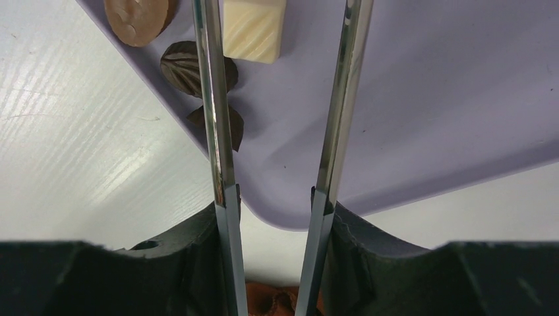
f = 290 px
Is the spot at (x=349, y=69) more distant from the camera than 50 mm?
1) Yes
2) No
Answer:
1
The spot at (x=490, y=218) or the spot at (x=310, y=135): which one is nearer the camera?
1) the spot at (x=310, y=135)
2) the spot at (x=490, y=218)
Answer:
1
Say which is more distant from the camera: the spot at (x=354, y=175) or the spot at (x=473, y=45).
1) the spot at (x=473, y=45)
2) the spot at (x=354, y=175)
Answer:
2
So which is further, the spot at (x=494, y=26) or the spot at (x=353, y=243)?
1) the spot at (x=353, y=243)
2) the spot at (x=494, y=26)
Answer:
2
Measure the straight-line distance from the spot at (x=490, y=218) to the spot at (x=310, y=135).
1) 147 mm
2) 457 mm
3) 259 mm
Answer:
1
I want to know how far the spot at (x=353, y=243) is from the spot at (x=494, y=26).
1) 61 mm
2) 239 mm
3) 121 mm
Answer:
3
Roughly how far is the spot at (x=354, y=175) from the spot at (x=349, y=69) in the actual scene?
1) 314 mm
2) 186 mm
3) 65 mm
4) 110 mm
Answer:
4
